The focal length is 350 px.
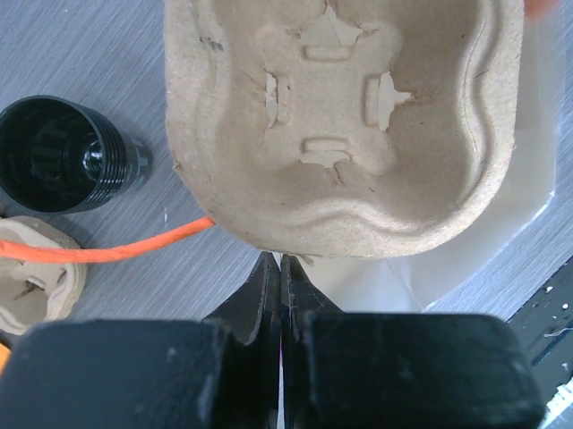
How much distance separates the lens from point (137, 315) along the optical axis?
0.408 m

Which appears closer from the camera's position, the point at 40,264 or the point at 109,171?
the point at 109,171

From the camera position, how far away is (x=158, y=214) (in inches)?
15.52

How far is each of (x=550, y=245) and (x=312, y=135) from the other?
390mm

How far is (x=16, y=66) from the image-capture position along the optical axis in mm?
377

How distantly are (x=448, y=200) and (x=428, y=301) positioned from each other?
330 millimetres

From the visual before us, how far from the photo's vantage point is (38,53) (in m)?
0.375

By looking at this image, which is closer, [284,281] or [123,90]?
[284,281]

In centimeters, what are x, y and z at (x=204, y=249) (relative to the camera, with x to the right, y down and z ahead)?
(-9.4, 3.8, 39.8)

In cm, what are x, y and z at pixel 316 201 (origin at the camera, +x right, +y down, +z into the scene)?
(0.9, -0.5, 11.1)

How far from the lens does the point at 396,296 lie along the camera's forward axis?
402mm

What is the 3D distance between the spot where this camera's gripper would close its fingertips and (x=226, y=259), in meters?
0.261

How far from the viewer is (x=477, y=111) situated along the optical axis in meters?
0.103

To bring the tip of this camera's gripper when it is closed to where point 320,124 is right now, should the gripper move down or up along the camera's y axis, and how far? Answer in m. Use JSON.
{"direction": "up", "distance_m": 0.055}

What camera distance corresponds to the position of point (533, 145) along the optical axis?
0.383 metres

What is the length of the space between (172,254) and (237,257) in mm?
75

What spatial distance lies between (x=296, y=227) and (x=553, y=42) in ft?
1.405

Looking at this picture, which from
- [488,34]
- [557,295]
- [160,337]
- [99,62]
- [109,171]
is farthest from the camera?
[557,295]

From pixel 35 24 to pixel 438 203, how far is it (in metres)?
0.457

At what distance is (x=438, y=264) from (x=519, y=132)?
0.170m

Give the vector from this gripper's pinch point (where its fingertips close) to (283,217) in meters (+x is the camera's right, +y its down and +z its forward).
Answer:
(0.002, -0.018, -0.041)

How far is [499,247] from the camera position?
396mm

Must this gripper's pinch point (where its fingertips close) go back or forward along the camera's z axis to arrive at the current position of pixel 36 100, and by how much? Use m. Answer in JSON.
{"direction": "forward", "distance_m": 0.108}

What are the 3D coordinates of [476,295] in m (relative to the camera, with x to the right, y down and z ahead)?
(0.219, 0.091, 0.403)

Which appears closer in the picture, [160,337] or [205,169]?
[160,337]

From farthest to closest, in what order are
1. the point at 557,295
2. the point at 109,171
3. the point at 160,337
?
the point at 557,295 → the point at 109,171 → the point at 160,337

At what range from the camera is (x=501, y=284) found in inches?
15.79
